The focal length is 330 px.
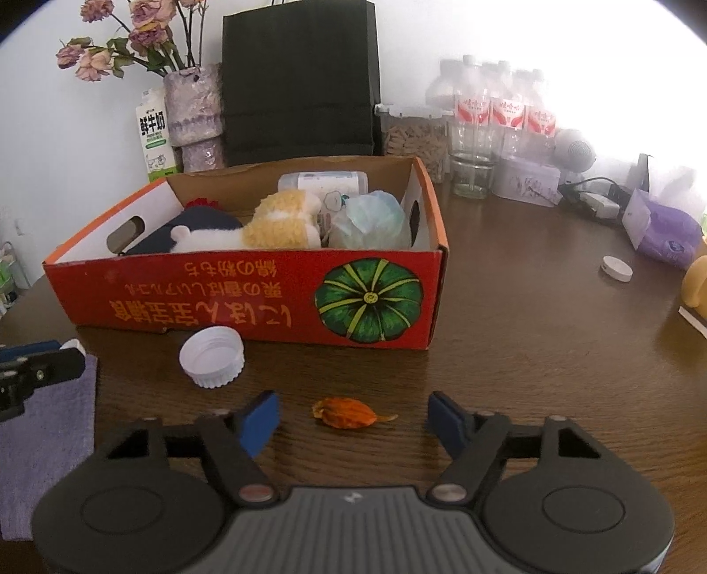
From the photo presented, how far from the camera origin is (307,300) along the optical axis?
7.15 inches

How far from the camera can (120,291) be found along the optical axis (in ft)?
0.631

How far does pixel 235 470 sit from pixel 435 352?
160 mm

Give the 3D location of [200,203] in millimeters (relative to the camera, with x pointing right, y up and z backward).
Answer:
(-187, 140, -350)

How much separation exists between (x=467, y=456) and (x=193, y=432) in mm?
72

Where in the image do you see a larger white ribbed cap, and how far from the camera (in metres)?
(212, 356), 0.184 metres

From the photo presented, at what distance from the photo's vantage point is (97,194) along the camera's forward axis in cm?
70.0

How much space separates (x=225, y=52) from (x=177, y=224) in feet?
1.197

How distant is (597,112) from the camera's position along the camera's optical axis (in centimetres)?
39.3

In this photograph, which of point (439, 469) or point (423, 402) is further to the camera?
point (423, 402)

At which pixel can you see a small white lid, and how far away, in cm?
[617, 268], 26.6 cm

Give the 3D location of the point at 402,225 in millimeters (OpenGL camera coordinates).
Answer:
(37, 71, -243)

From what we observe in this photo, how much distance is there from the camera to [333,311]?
18.6cm

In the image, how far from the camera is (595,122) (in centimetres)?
40.6

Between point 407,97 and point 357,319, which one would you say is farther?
point 407,97

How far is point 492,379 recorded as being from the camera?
0.599ft

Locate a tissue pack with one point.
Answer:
[663,230]

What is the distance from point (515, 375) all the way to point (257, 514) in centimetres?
17.8

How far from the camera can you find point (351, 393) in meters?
0.179

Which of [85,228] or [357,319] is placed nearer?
[357,319]

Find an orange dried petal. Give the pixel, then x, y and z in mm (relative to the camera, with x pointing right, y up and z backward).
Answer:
(347, 413), at (-4, -47, -157)
